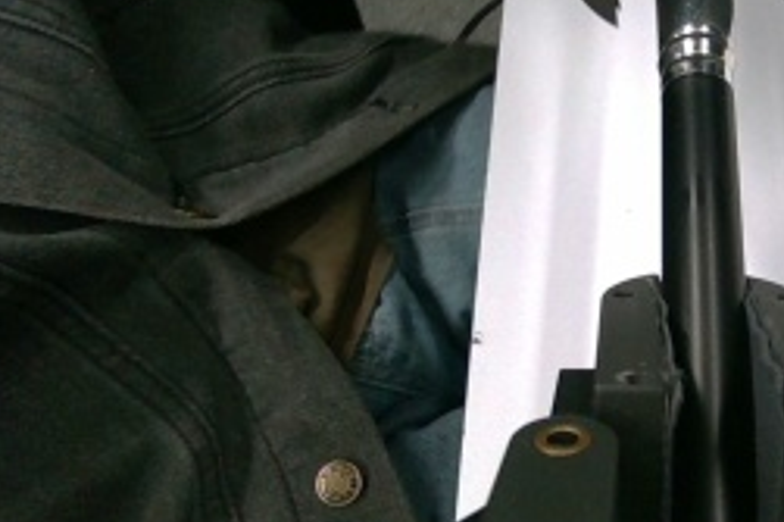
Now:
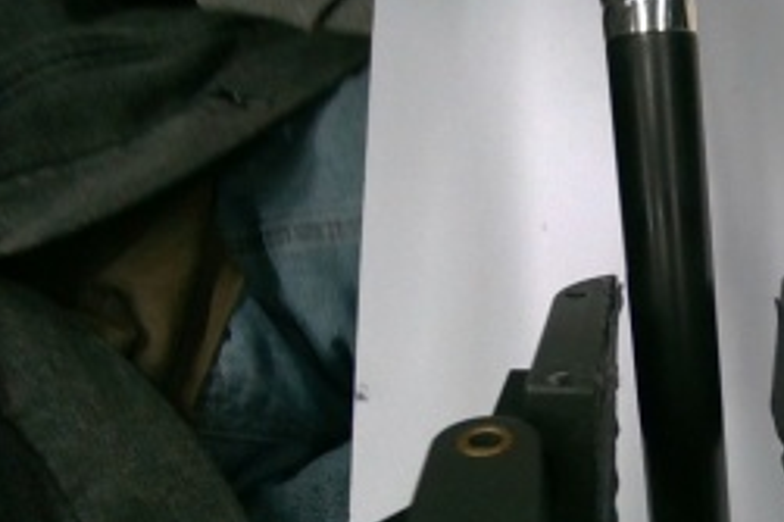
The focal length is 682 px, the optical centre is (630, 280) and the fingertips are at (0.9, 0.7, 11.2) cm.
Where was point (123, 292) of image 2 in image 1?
[303, 261]
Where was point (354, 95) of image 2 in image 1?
[486, 102]
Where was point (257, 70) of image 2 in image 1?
[407, 82]
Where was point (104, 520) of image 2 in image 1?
[283, 438]
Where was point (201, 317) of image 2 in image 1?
[360, 286]
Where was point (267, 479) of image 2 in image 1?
[405, 426]
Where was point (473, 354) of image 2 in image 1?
[567, 313]
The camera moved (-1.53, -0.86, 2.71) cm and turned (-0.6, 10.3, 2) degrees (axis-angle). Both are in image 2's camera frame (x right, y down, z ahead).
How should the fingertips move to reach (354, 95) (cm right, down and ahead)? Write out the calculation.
In image 1: (486, 102)
Lens distortion: small
Corrected for the turn = (486, 102) rotated by (0.6, -10.3, -2) degrees = (344, 91)
Disparity in x = 344 - 354 = -10 px
Pixels from centre = 344 - 630 = -286 px
Depth = (focal length * move right - pixels from centre * move ahead) / disparity = (682 * (-1.53) - (-286) * 2.71) / (-10) = (-1043.46 - (-775.06)) / (-10) = -268.4 / (-10) = 26.8 cm
Right of the camera = (x - centre x) * depth / focal length = (354 - 630) * 26.8 / 682 = -10.8 cm
Down from the camera = (y - centre y) * depth / focal length = (95 - 280) * 26.8 / 682 = -7.3 cm
Offset = (right, down, depth) - fingertips = (-10.8, -7.3, 26.8) - (0.9, 0.7, 11.2) = (-11.7, -8.0, 15.6) cm
Between the fingers? no
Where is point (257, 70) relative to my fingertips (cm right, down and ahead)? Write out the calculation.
In image 1: (407, 82)
Lens distortion: small
Corrected for the turn = (407, 82) rotated by (0.6, -10.3, -2) degrees = (252, 69)
Disparity in x = 252 - 257 = -5 px, too small to triangulate
Estimated depth ~ 27.4 cm
Right of the camera = (x - centre x) * depth / focal length = (257 - 630) * 27.4 / 682 = -15.0 cm
Down from the camera = (y - centre y) * depth / focal length = (70 - 280) * 27.4 / 682 = -8.4 cm
Offset = (right, down, depth) - fingertips = (-15.0, -8.4, 27.4) - (0.9, 0.7, 11.2) = (-15.9, -9.1, 16.2) cm
Between the fingers? no
